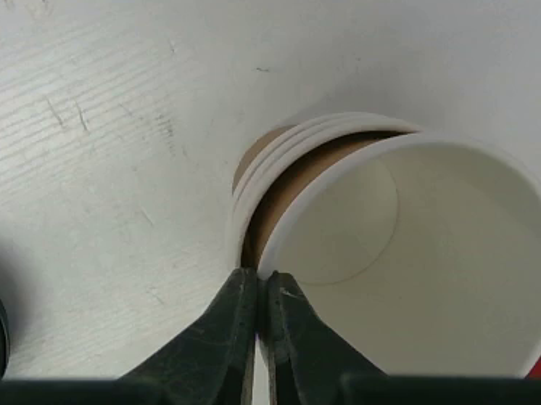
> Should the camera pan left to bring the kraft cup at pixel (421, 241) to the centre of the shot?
No
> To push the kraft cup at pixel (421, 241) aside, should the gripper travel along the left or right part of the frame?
Right
